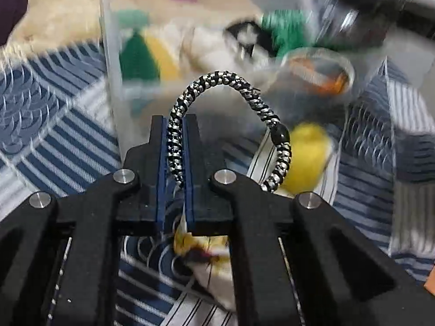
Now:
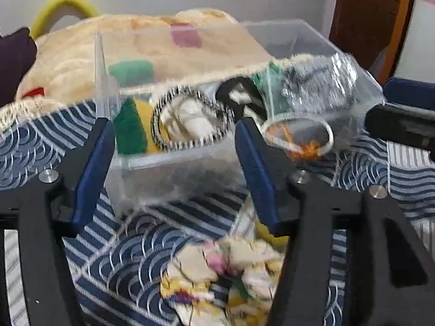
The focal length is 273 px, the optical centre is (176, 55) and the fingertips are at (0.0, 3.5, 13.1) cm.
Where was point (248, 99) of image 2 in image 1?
[257, 40]
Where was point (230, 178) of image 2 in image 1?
[241, 122]
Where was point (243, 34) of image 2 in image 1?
out of view
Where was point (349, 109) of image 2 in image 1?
[363, 54]
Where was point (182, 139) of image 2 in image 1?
[193, 73]
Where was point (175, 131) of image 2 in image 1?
[185, 65]
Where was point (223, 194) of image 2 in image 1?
[237, 140]
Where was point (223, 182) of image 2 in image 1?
[236, 126]
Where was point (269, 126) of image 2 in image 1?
[289, 61]
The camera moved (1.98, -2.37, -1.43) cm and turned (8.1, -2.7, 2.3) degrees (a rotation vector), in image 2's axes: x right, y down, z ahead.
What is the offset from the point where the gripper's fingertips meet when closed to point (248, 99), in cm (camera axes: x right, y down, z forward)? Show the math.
Match in image 1: (257, 40)
Lens distortion: small
Without the rotation = (257, 40) rotated by (-8.1, 2.7, -2.3) degrees = (271, 75)
Parallax in y = 75 - 99 = -24 px
Pixels from centre = 75 - 55 = 20 px
Depth = (focal length · move down - pixels from centre · move ahead) / parallax = (273 · (-2.37) - 20 · (-1.43)) / (-24) = (-647.01 - (-28.6)) / (-24) = -618.41 / (-24) = 25.8 cm
Right of the camera ≈ 7.1 cm
Down from the camera ≈ 4.3 cm
From the fingertips = (right, down, depth) - fingertips = (7.1, 4.3, 25.8) - (0.0, 3.5, 13.1) = (7.1, 0.8, 12.7) cm
Between the fingers? no
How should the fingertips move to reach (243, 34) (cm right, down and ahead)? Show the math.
Match in image 1: out of view, so can't triangulate
Depth by eye ≈ 31.9 cm
Right of the camera ≈ 8.1 cm
Down from the camera ≈ -2.5 cm
From the fingertips = (right, down, depth) - fingertips = (8.1, -2.5, 31.9) - (0.0, 3.5, 13.1) = (8.1, -6.0, 18.8) cm
Between the fingers? no
